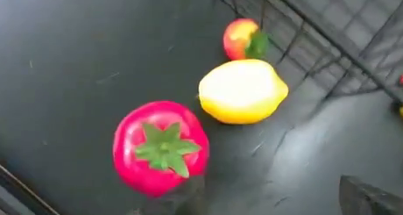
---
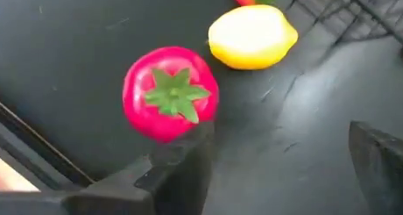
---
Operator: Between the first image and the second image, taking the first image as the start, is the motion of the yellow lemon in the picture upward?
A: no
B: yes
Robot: B: yes
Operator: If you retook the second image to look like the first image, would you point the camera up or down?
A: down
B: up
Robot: B: up
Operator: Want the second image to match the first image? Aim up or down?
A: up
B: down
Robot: A: up
